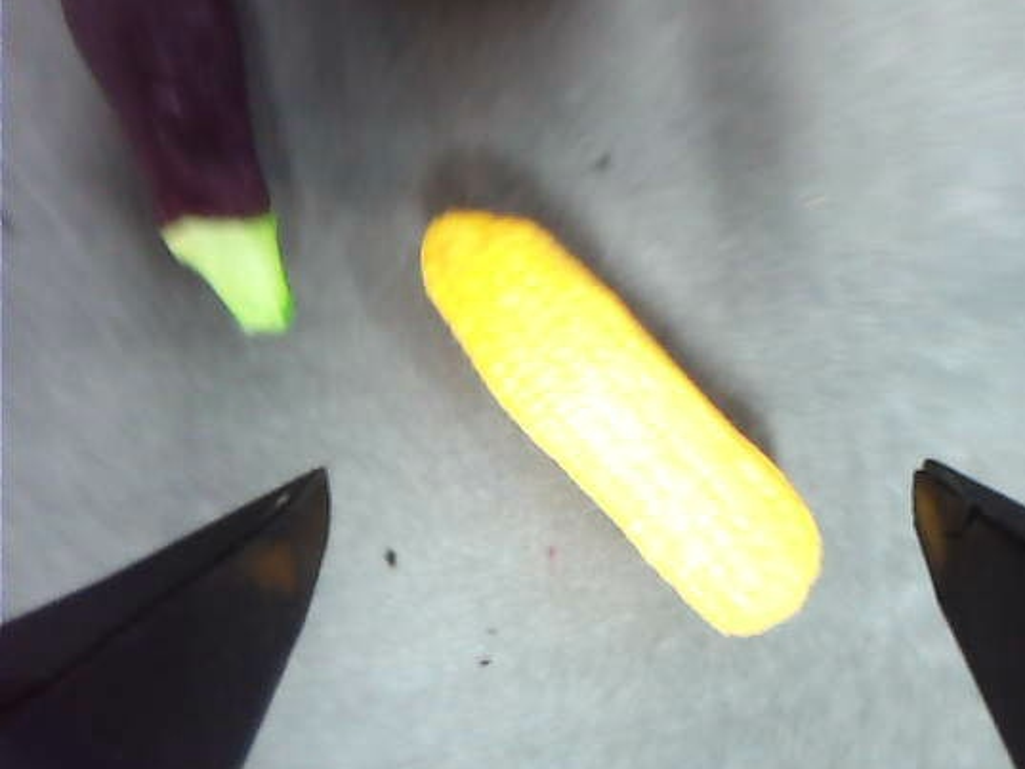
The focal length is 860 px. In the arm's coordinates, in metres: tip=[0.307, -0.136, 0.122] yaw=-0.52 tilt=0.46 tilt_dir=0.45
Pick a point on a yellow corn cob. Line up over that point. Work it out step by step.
Yellow corn cob: pixel (711, 512)
Where the gripper would land: (538, 434)
Offset right in the image ≈ 0.040 m
Offset up in the image ≈ -0.019 m
Image right, in the arm's axes = (cos(yaw), sin(yaw)) = (cos(-0.52), sin(-0.52)) = (0.868, -0.497)
Image up, in the arm's axes = (-sin(yaw), cos(yaw)) = (0.497, 0.868)
Move = offset right · image right + offset up · image up = 0.040 · (0.868, -0.497) + (-0.019) · (0.497, 0.868) = (0.025, -0.036) m
New position = tip + move = (0.307, -0.136) + (0.025, -0.036) = (0.332, -0.172) m
Distance to move = √(0.025² + (-0.036)²) = 0.044 m
Lined up before the move (within 0.02 m)? 0.044 ≥ 0.02, so no
